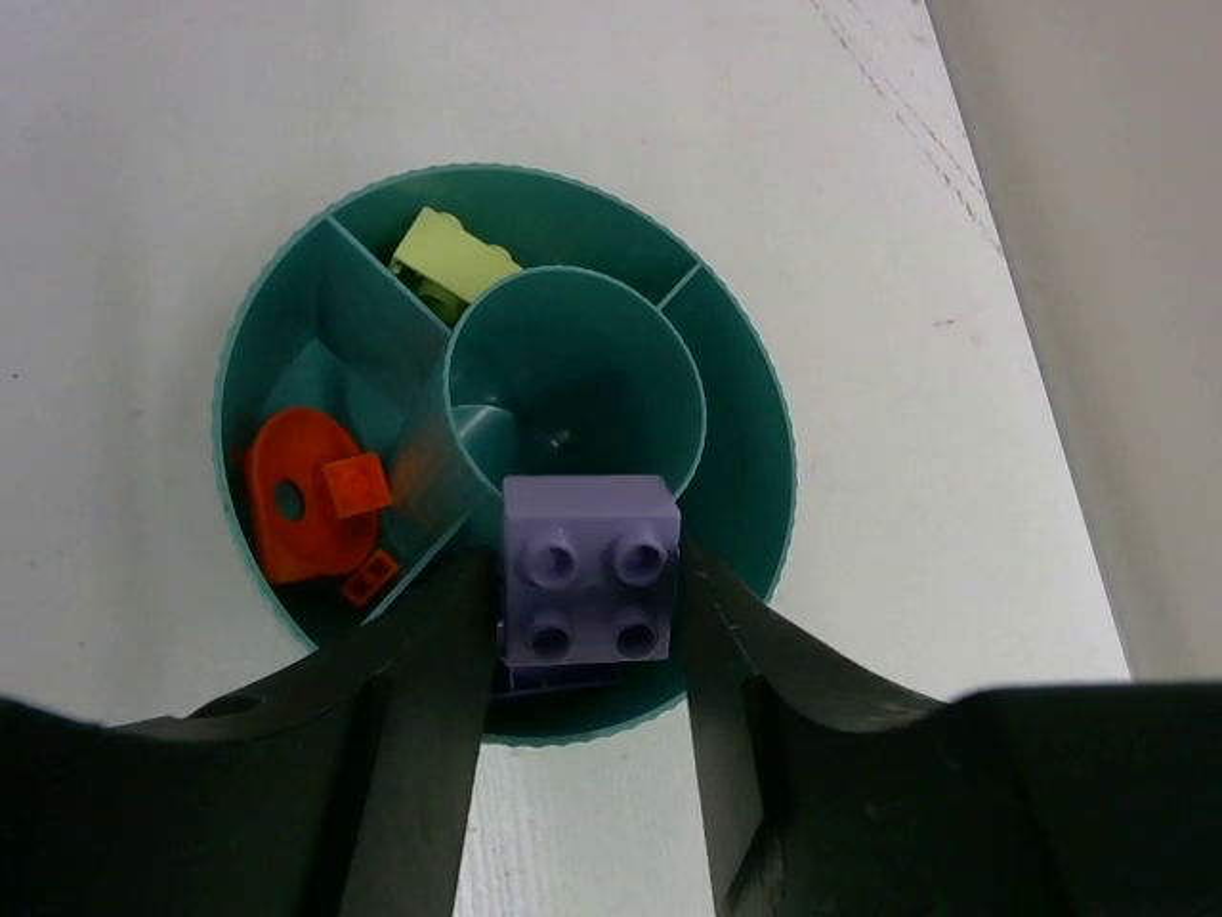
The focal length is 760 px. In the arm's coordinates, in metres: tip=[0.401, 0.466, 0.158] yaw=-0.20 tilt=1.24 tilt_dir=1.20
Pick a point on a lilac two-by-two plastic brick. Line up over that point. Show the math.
Lilac two-by-two plastic brick: pixel (592, 543)
Going straight down, the gripper lands at: (588, 561)
Error right in the image: about -0.006 m
Error up in the image: about 0.000 m
Image right, in the arm's axes = (cos(yaw), sin(yaw)) = (cos(-0.20), sin(-0.20)) = (0.980, -0.199)
Image up, in the arm's axes = (-sin(yaw), cos(yaw)) = (0.199, 0.980)
Move = error right * image right + error up * image up = -0.006 * (0.980, -0.199) + 0.000 * (0.199, 0.980) = (-0.006, 0.001) m
New position = tip + move = (0.401, 0.466) + (-0.006, 0.001) = (0.395, 0.467) m
Distance to move = sqrt((-0.006)^2 + 0.001^2) = 0.006 m
Lined up before moving (within 0.02 m)? 0.006 < 0.02, so yes
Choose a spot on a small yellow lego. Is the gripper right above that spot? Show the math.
Small yellow lego: pixel (455, 266)
Going straight down, the gripper lands at: (588, 561)
Error right in the image: about -0.021 m
Error up in the image: about 0.087 m
Image right, in the arm's axes = (cos(yaw), sin(yaw)) = (cos(-0.20), sin(-0.20)) = (0.980, -0.199)
Image up, in the arm's axes = (-sin(yaw), cos(yaw)) = (0.199, 0.980)
Move = error right * image right + error up * image up = -0.021 * (0.980, -0.199) + 0.087 * (0.199, 0.980) = (-0.003, 0.089) m
New position = tip + move = (0.401, 0.466) + (-0.003, 0.089) = (0.398, 0.555) m
Distance to move = sqrt((-0.003)^2 + 0.089^2) = 0.089 m
Lined up (within 0.02 m)? 0.089 >= 0.02, so no
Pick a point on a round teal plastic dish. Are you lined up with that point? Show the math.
Round teal plastic dish: pixel (333, 335)
Going straight down, the gripper lands at: (588, 561)
Error right in the image: about -0.047 m
Error up in the image: about 0.080 m
Image right, in the arm's axes = (cos(yaw), sin(yaw)) = (cos(-0.20), sin(-0.20)) = (0.980, -0.199)
Image up, in the arm's axes = (-sin(yaw), cos(yaw)) = (0.199, 0.980)
Move = error right * image right + error up * image up = -0.047 * (0.980, -0.199) + 0.080 * (0.199, 0.980) = (-0.030, 0.088) m
New position = tip + move = (0.401, 0.466) + (-0.030, 0.088) = (0.371, 0.554) m
Distance to move = sqrt((-0.030)^2 + 0.088^2) = 0.093 m
Lined up (within 0.02 m)? 0.093 >= 0.02, so no
